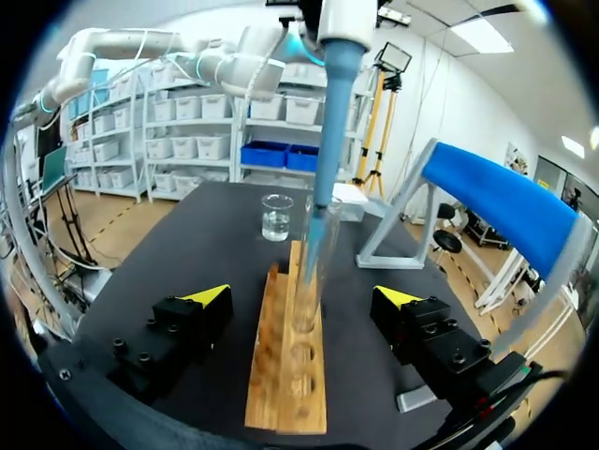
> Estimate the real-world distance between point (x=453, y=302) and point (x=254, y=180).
Roughly 2.01 m in a straight line.
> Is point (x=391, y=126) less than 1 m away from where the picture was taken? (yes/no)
No
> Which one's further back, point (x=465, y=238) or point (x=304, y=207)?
Point (x=465, y=238) lies farther out.
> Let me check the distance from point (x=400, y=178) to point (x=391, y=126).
About 0.70 m apart.
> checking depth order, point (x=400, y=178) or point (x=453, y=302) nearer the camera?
Pretty sure it's point (x=453, y=302).
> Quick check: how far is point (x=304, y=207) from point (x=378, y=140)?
Somewhere around 1.99 m.
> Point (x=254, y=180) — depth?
It's about 2.02 m away.
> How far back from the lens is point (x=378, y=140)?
Around 2.11 m.
